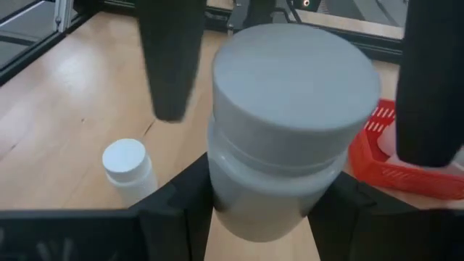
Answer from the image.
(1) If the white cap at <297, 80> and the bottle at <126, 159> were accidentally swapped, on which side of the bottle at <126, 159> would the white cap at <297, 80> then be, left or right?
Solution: left
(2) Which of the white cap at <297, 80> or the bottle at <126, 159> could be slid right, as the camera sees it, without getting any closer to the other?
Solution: the white cap
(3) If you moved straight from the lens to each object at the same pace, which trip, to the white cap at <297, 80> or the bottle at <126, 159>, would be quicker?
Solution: the white cap
